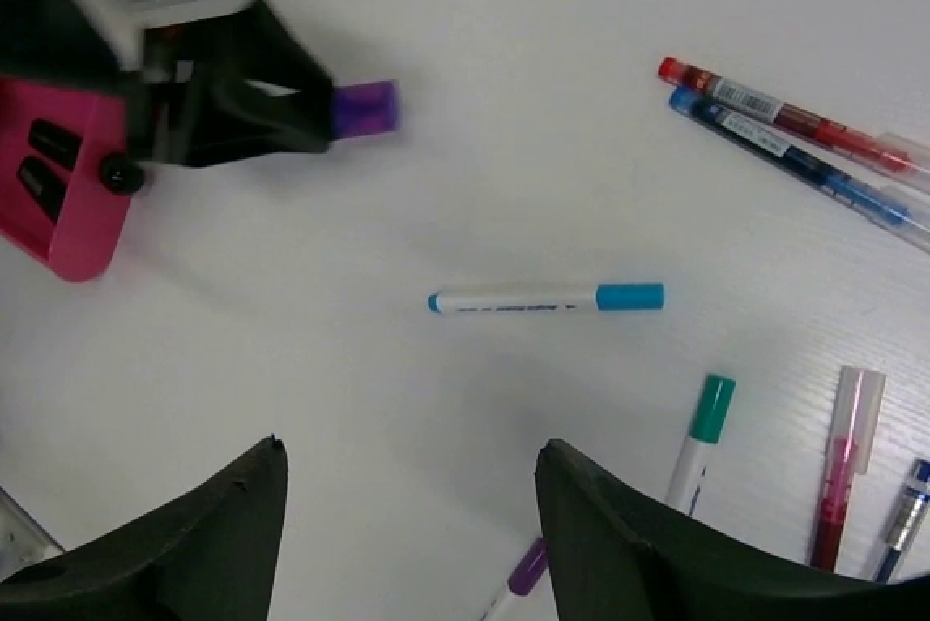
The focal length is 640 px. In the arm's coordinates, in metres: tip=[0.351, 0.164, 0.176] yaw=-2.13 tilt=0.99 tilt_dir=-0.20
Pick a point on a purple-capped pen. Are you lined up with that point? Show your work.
Purple-capped pen: at (532, 566)
Going straight down, the gripper lands at: (596, 417)
Gap right in the picture ~ -0.034 m
Gap up in the picture ~ -0.076 m
Picture right, in the arm's axes = (cos(yaw), sin(yaw)) = (cos(-2.13), sin(-2.13)) = (-0.531, -0.848)
Picture up, in the arm's axes = (-sin(yaw), cos(yaw)) = (0.848, -0.531)
Move = gap right * picture right + gap up * picture up = -0.034 * (-0.531, -0.848) + (-0.076) * (0.848, -0.531) = (-0.046, 0.069) m
New position = tip + move = (0.351, 0.164) + (-0.046, 0.069) = (0.305, 0.233) m
Distance to move = sqrt((-0.046)**2 + 0.069**2) = 0.083 m
Lined up (within 0.02 m)? 0.083 >= 0.02, so no
